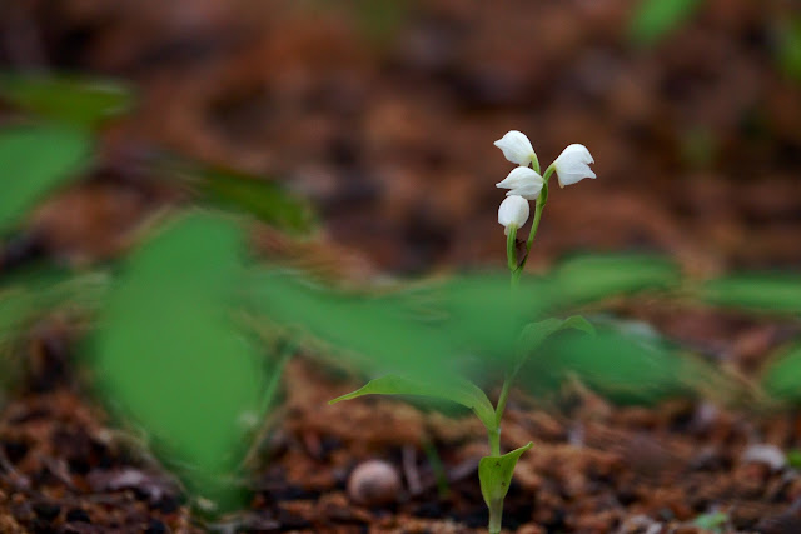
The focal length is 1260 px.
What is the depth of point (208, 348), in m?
0.201
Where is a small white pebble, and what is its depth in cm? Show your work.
Position in the image: (374, 483)
Edge pixels: (348, 487), (399, 480)
Size in the image = √((399 − 348)² + (487 − 480)²) = 51 px
Physical size ≈ 1.3 cm
Depth = focal length × physical size / size in the image = 1260 × 1.3 / 51 = 32.1 cm
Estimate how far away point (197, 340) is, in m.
0.202
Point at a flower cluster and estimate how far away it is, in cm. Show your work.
Position in the image: (531, 176)
Edge pixels: (498, 209), (583, 145)
Size in the image = √((583 − 498)² + (209 − 145)²) = 106 px
Physical size ≈ 2.2 cm
Depth = focal length × physical size / size in the image = 1260 × 2.2 / 106 = 26.2 cm
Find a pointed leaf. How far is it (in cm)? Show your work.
Position in the image: (184, 349)
Edge pixels: (172, 224), (197, 489)
Size in the image = √((197 − 172)² + (489 − 224)²) = 266 px
Physical size ≈ 4.2 cm
Depth = focal length × physical size / size in the image = 1260 × 4.2 / 266 = 19.9 cm
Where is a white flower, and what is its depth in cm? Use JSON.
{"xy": [522, 183], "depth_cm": 26.0}
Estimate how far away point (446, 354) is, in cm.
20.2
